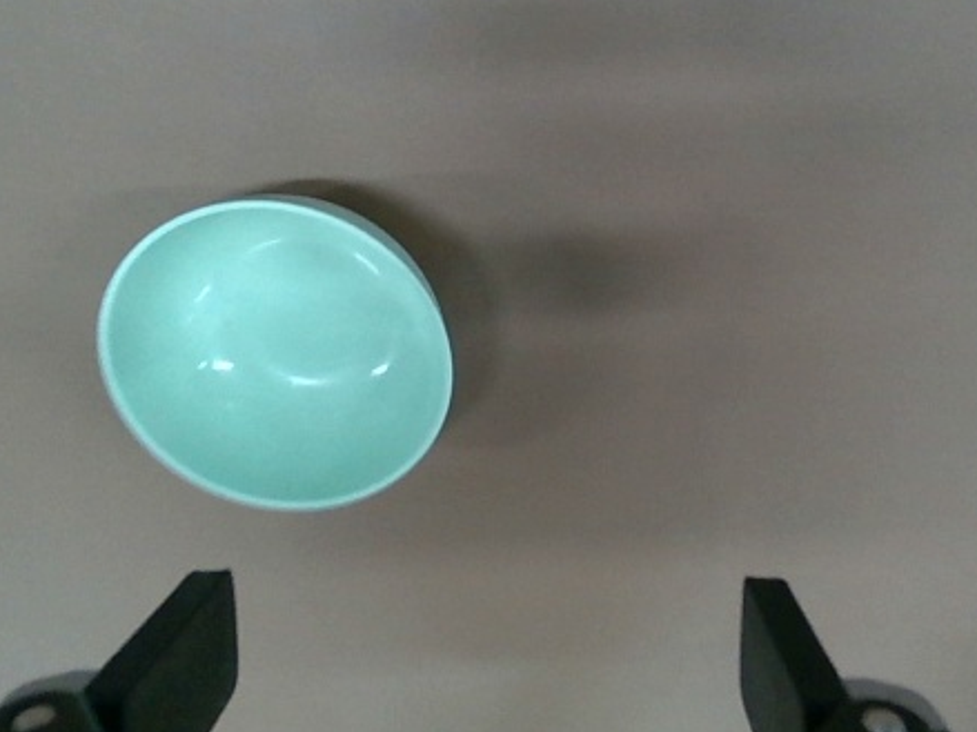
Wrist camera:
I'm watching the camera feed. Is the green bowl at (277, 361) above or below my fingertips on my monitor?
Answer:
Above.
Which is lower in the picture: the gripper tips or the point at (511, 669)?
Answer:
The point at (511, 669).
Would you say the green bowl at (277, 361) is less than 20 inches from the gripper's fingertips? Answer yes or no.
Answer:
Yes.
